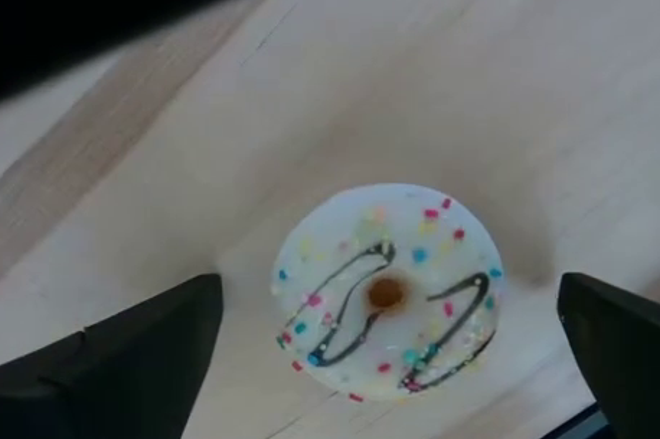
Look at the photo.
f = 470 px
you're the gripper. is the white donut at (386, 294) less than 3 cm from your fingertips?
A: No B: Yes
B
